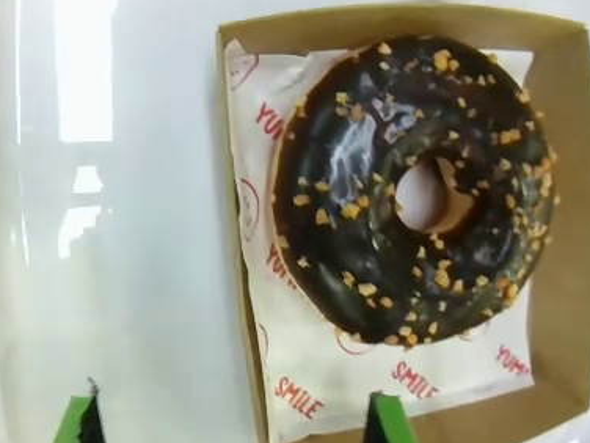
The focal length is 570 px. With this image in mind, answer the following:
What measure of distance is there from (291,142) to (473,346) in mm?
112

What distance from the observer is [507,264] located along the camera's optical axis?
16.3 cm

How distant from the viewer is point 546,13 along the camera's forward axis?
0.201 m

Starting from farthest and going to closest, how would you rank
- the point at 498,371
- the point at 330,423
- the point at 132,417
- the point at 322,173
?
1. the point at 498,371
2. the point at 330,423
3. the point at 132,417
4. the point at 322,173

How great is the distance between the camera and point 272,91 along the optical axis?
170 millimetres

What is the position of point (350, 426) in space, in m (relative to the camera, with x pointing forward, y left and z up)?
(0.194, -0.021, -0.072)

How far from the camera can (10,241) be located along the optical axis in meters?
0.150

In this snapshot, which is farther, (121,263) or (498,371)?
(498,371)

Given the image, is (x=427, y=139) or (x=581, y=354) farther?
(x=581, y=354)

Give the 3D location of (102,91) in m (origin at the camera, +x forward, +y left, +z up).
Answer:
(0.157, 0.055, 0.039)

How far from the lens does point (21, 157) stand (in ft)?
0.489

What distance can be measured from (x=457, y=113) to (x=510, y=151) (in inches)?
0.80

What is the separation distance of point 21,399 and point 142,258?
2.31 inches

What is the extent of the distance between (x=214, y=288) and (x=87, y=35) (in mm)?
86

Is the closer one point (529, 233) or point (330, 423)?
point (529, 233)

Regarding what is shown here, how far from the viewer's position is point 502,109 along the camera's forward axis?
6.15 inches

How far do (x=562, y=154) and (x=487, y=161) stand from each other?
50 mm

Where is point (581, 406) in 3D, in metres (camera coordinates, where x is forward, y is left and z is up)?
(0.193, -0.113, -0.068)

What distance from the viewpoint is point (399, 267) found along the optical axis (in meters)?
0.157

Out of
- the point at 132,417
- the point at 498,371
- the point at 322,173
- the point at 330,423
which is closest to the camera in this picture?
the point at 322,173

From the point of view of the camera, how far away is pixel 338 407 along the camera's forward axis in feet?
0.629

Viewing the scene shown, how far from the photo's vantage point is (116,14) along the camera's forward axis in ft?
0.509
